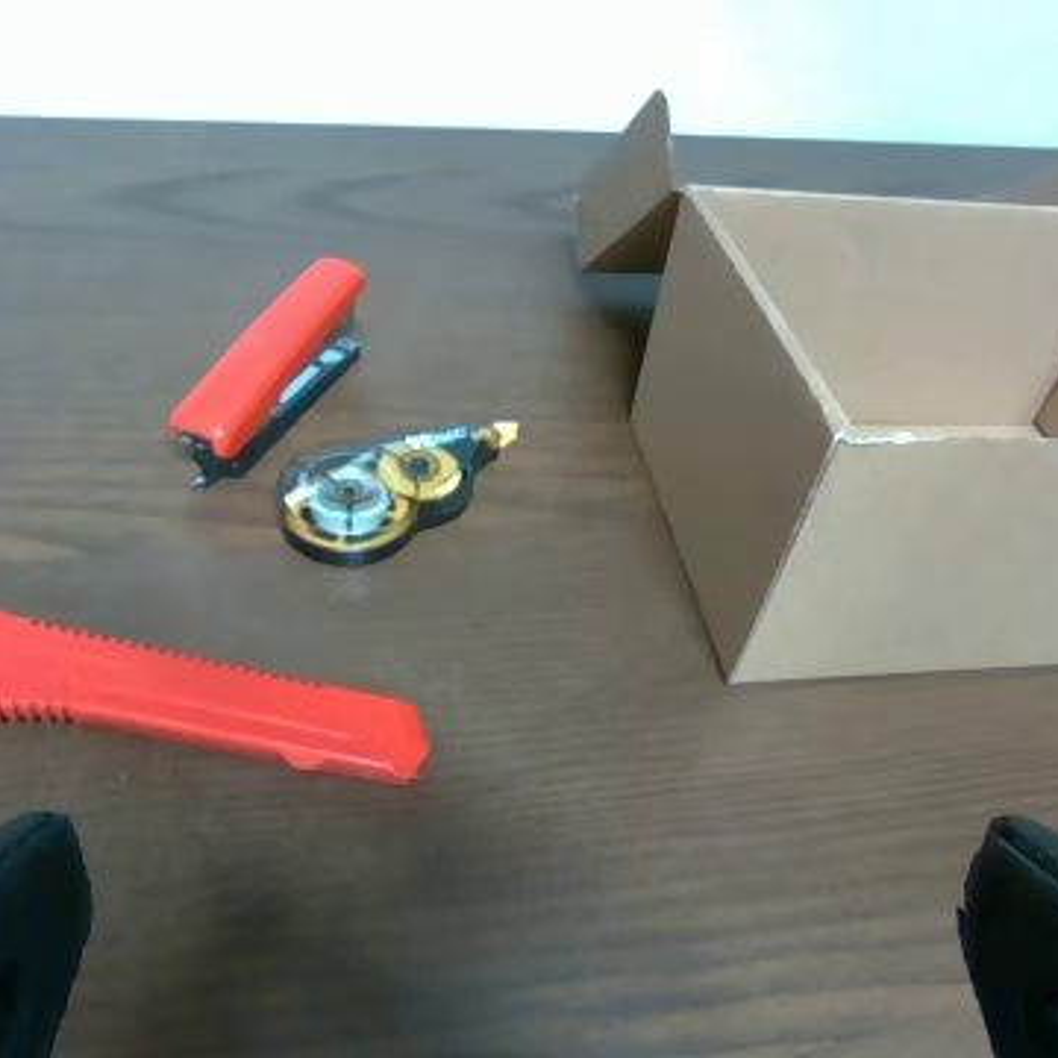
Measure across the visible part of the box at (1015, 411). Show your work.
Actual span: about 16.7 cm
Endpoints: (1004, 196), (1030, 665)
Span in pixels = sqrt((1030 - 1004)^2 + (665 - 196)^2) = 470 px
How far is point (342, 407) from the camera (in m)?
0.371
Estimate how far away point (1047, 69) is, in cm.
64.6
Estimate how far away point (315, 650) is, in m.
0.284
